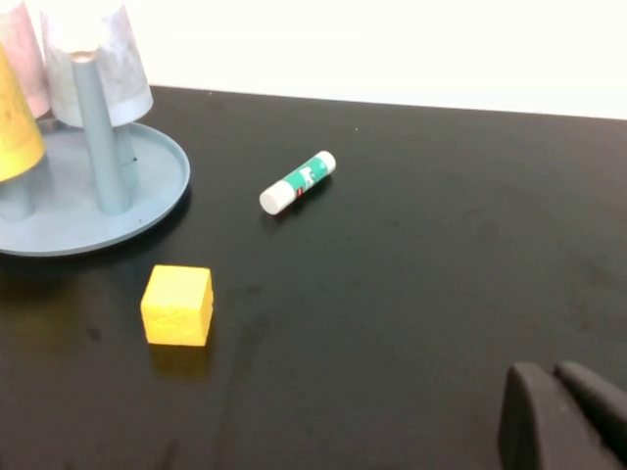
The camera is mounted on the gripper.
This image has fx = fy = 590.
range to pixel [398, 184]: 474 mm
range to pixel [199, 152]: 492 mm
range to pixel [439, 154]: 512 mm
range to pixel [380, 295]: 382 mm
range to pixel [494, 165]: 502 mm
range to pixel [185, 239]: 412 mm
